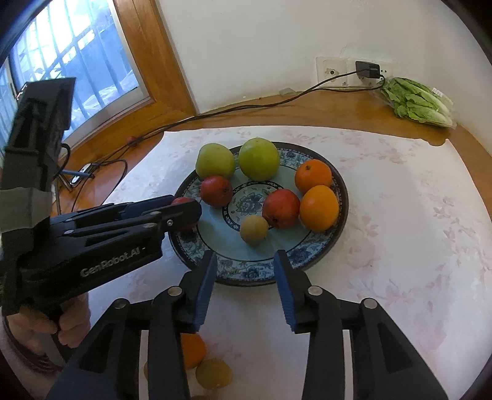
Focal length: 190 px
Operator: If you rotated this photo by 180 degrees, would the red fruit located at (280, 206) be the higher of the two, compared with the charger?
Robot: yes
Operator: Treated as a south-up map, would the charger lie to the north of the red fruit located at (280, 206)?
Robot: no
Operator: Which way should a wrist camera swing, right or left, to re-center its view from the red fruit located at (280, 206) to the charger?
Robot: right
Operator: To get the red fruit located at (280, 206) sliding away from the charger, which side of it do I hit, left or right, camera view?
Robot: right
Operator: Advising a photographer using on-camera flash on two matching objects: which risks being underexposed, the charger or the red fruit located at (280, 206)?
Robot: the charger
